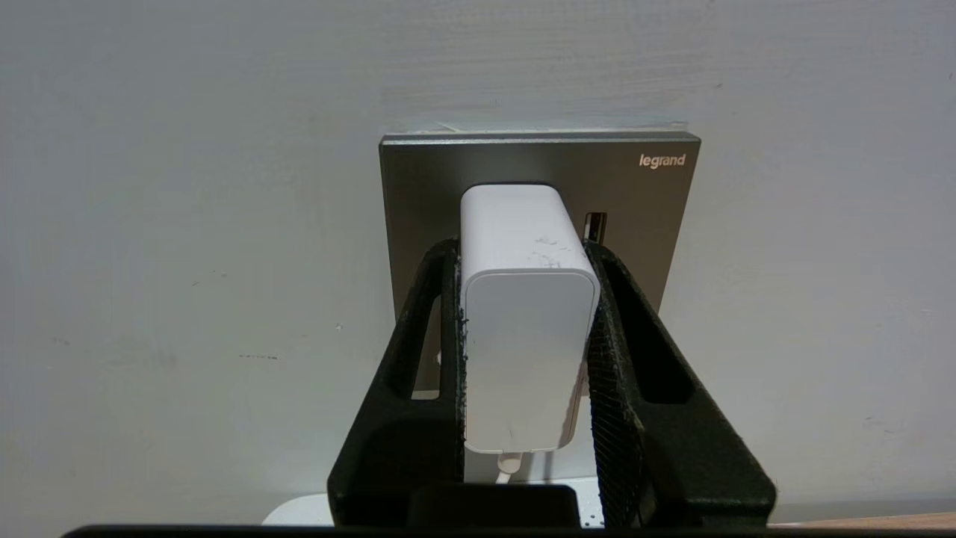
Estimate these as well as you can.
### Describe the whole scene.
A black gripper has its two jaws around a white power adapter at a dark grey legrand wall plate. A white cable comes out of the bottom of the adapter, and the pale wall behind has a few scuffs. Part of a white object is visible low down behind the gripper.

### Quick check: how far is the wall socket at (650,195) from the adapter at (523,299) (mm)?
63 mm

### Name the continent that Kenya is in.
Africa

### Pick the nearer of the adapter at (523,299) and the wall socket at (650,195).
the adapter

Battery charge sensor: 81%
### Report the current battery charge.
81%

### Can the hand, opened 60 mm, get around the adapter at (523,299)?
yes

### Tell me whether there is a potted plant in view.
No, there isn't.

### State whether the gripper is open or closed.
Closed on an object.

